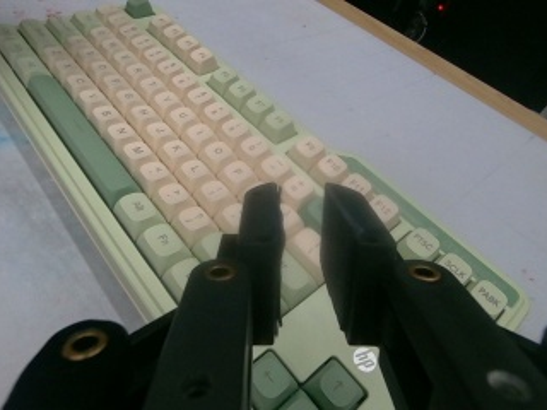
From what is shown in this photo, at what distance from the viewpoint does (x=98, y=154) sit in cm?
19.8

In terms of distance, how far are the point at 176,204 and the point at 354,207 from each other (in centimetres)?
11.5

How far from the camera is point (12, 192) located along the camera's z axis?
0.673ft

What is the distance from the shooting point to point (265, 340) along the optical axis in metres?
0.084

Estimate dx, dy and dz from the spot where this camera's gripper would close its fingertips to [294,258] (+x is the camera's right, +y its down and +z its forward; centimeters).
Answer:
(0.2, 1.7, 6.4)

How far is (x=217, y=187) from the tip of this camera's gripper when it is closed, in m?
0.093

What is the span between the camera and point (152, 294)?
160 mm

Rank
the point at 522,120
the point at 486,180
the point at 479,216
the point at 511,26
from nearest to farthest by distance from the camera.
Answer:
the point at 479,216 → the point at 486,180 → the point at 522,120 → the point at 511,26

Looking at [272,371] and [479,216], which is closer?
[272,371]

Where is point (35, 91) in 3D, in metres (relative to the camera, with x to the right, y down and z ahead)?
(-0.147, -0.070, 0.226)

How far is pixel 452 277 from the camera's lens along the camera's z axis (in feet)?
0.238

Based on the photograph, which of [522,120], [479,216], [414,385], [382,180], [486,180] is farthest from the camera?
[522,120]

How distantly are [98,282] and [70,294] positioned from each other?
13 mm

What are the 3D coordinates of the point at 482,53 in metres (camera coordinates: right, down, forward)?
(0.909, -0.657, 1.607)

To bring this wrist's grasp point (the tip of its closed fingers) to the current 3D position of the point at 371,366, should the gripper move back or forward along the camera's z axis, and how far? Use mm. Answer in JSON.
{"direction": "forward", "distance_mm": 42}

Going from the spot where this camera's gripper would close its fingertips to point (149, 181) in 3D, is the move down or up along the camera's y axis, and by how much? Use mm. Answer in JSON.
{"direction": "up", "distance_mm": 20}

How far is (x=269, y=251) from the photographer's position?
0.078 meters

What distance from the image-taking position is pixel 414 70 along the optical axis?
0.406 metres

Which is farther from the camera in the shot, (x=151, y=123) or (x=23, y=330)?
(x=151, y=123)

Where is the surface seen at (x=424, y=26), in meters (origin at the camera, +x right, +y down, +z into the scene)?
(0.707, -0.835, 1.730)

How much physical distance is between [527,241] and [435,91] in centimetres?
18.8

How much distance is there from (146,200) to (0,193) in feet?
0.296

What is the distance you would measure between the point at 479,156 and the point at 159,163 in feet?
0.882

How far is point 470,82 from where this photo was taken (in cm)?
45.0

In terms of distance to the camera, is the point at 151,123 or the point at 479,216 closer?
the point at 151,123

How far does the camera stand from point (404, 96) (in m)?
0.365

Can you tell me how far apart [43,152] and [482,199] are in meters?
0.301
